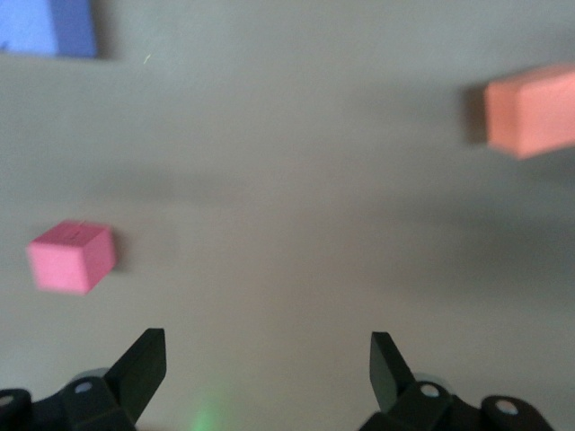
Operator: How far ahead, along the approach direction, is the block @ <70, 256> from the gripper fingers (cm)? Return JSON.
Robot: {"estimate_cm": 21.8}
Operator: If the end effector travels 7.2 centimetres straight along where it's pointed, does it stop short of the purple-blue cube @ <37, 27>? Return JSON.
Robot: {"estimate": true}
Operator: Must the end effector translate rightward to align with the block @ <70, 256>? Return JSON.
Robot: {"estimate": false}
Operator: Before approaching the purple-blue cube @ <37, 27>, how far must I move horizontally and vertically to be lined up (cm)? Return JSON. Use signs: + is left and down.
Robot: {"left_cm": 20.1, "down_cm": -21.1}
